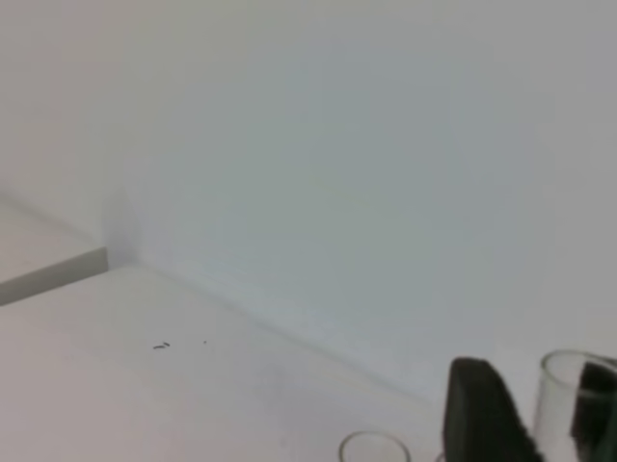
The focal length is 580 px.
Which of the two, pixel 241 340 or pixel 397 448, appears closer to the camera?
pixel 397 448

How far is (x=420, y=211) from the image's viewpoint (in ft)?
1.305

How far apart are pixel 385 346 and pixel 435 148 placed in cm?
15.3

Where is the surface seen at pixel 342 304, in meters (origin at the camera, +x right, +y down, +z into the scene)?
(0.035, 0.044, 0.456)

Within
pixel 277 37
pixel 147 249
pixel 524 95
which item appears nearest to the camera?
pixel 524 95

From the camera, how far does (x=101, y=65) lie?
54.7 centimetres

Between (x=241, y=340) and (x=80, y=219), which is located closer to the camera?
(x=241, y=340)

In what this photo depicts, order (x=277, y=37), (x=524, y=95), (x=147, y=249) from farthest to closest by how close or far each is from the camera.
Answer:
(x=147, y=249), (x=277, y=37), (x=524, y=95)

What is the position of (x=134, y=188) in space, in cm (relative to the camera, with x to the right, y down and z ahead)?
(-15.8, -5.8, 56.9)

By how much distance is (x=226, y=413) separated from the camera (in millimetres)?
393

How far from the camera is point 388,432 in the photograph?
1.269 feet

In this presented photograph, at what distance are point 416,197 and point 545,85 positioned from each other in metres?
0.104

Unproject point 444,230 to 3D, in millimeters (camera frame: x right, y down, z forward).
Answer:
(98, -12, 391)

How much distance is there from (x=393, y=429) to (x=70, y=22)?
1.518 feet

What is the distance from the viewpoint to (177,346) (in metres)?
0.458

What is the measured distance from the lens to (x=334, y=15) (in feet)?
1.297

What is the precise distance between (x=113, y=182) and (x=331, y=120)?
0.878ft

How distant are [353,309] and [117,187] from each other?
281 mm

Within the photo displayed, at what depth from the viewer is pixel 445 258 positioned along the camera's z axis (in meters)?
0.396

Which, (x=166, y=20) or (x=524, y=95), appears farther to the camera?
(x=166, y=20)

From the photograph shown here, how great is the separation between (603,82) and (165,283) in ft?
1.277

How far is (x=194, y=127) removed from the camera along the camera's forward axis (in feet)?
1.642

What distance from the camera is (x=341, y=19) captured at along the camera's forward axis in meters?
0.393
